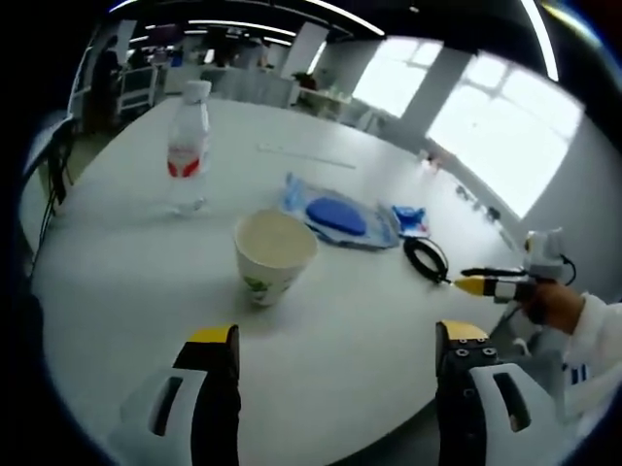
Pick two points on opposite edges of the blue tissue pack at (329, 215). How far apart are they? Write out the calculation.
Real size ≈ 21.5 cm
Edges: (280, 198), (399, 239)
Size in pixels = sqrt((399 - 280)^2 + (239 - 198)^2) = 126 px
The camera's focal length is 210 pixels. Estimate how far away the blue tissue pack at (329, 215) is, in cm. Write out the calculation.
Depth = focal length * real size / size in pixels = 210 * 21.5 / 126 = 35.8 cm
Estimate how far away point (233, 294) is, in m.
0.20
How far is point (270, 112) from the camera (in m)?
0.77
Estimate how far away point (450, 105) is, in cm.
202.6
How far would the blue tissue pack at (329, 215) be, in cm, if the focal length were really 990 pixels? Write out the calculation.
Depth = focal length * real size / size in pixels = 990 * 21.5 / 126 = 168.9 cm
